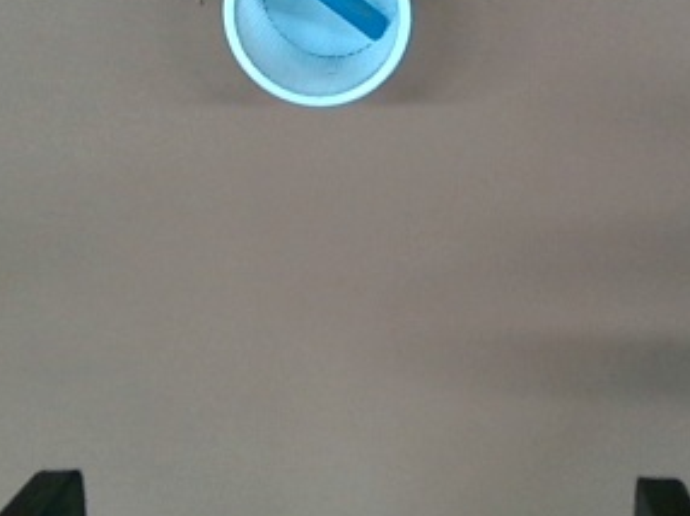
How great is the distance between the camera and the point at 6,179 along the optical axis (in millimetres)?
591

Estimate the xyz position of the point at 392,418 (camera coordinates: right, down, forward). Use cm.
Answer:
(3.3, 10.7, 64.5)

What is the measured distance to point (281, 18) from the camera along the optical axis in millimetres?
535

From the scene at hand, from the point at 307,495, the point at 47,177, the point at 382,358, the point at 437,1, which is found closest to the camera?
the point at 437,1

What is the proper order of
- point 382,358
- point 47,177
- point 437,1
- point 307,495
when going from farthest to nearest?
point 307,495
point 382,358
point 47,177
point 437,1

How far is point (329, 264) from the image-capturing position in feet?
1.97

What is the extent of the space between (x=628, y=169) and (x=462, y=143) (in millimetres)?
106

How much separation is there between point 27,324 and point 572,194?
360mm

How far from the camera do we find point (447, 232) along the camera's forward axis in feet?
1.93

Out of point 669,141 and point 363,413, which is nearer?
point 669,141

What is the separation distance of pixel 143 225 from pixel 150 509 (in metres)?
0.21

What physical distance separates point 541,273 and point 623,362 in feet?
0.29

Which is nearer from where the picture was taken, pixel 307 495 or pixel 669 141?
pixel 669 141

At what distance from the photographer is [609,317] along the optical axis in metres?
0.61

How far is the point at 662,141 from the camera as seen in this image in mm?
557

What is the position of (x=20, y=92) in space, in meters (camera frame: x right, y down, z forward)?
(-0.193, -0.100, 0.568)

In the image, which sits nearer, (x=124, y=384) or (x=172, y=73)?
(x=172, y=73)

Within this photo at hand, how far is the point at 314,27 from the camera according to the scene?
53.7 cm

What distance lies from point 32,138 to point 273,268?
0.546ft

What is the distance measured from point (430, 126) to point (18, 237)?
0.878 feet

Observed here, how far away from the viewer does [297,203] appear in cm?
58.7

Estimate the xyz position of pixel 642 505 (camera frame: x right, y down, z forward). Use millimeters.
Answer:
(46, 38, 143)

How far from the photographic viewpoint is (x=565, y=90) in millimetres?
548
